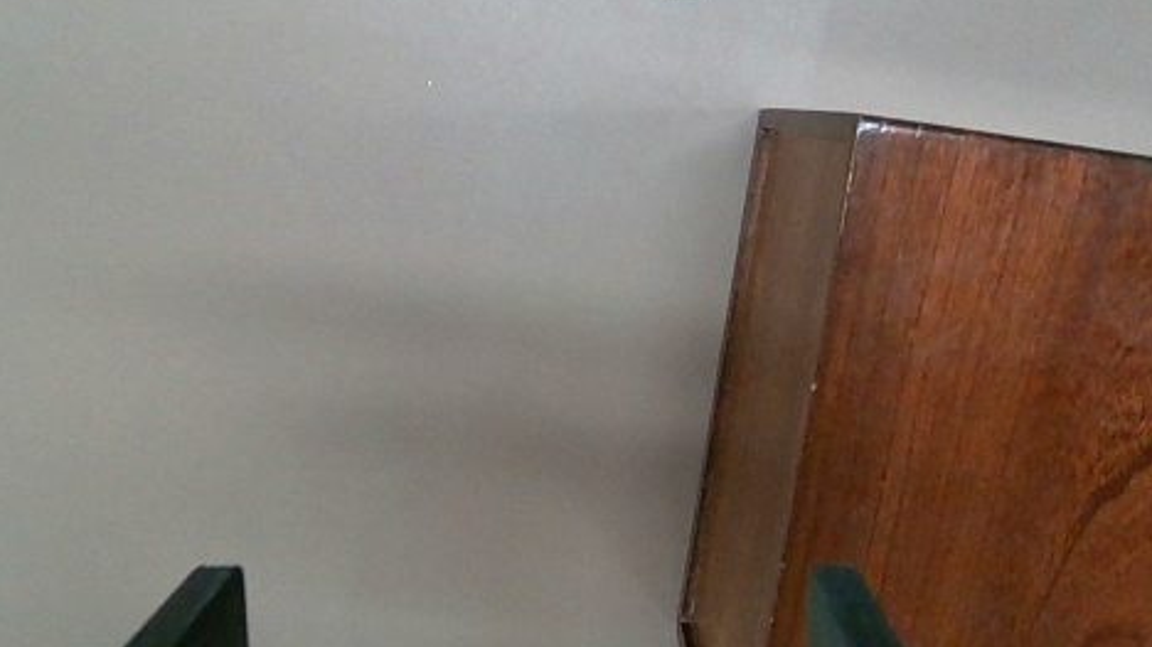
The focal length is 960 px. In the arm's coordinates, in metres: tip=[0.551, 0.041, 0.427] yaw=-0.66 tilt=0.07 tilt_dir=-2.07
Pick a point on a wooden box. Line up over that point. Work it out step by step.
Wooden box: pixel (1049, 444)
Where the gripper would land: (564, 222)
Offset right in the image ~ 0.205 m
Offset up in the image ~ -0.067 m
Image right, in the arm's axes = (cos(yaw), sin(yaw)) = (cos(-0.66), sin(-0.66)) = (0.790, -0.613)
Image up, in the arm's axes = (-sin(yaw), cos(yaw)) = (0.613, 0.790)
Move = offset right * image right + offset up * image up = 0.205 * (0.790, -0.613) + (-0.067) * (0.613, 0.790) = (0.121, -0.179) m
Goal = tip + move = (0.551, 0.041) + (0.121, -0.179) = (0.672, -0.138) m
Length of the move = sqrt(0.121**2 + (-0.179)**2) = 0.216 m
Already lined up (within 0.02 m)? 0.216 >= 0.02, so no
